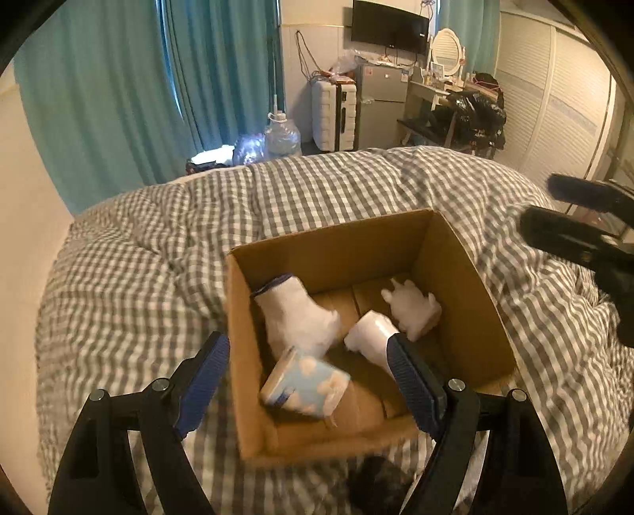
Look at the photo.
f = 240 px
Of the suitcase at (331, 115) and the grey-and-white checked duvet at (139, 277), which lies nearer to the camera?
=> The grey-and-white checked duvet.
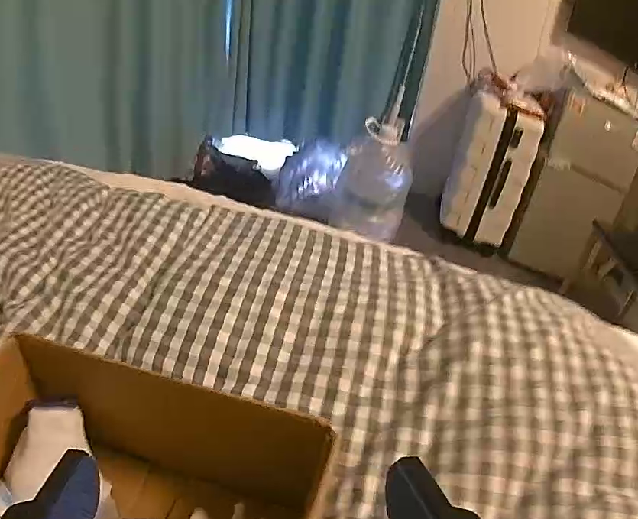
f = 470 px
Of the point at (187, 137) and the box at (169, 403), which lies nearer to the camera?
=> The box at (169, 403).
